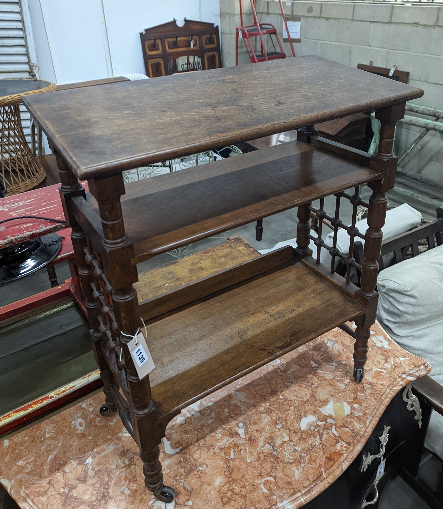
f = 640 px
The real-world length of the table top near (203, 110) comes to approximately 0.659 metres.
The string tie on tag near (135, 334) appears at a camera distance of 1.103 metres.
